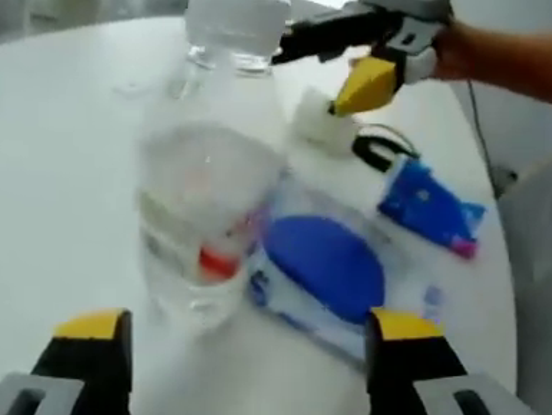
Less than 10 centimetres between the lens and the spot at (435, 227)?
No.

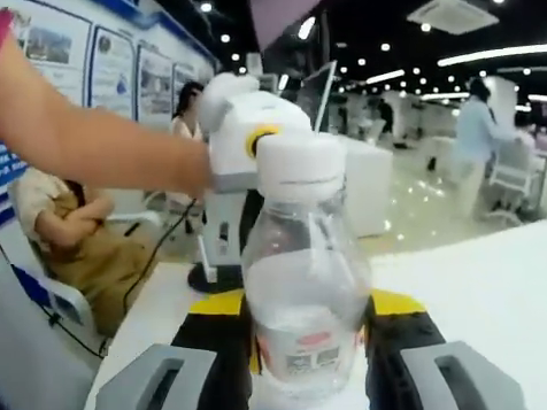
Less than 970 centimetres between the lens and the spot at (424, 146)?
Yes.

